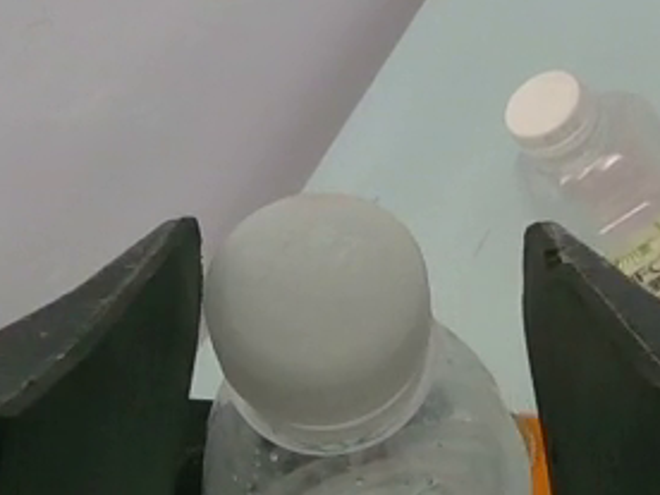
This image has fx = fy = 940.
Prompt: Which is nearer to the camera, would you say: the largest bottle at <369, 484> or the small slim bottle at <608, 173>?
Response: Looks like the largest bottle.

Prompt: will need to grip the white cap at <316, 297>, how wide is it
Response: Around 3.3cm, I'd say.

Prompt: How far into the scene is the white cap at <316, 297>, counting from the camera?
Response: Close to 13.7cm.

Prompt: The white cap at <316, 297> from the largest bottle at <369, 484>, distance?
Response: Around 8.1cm.

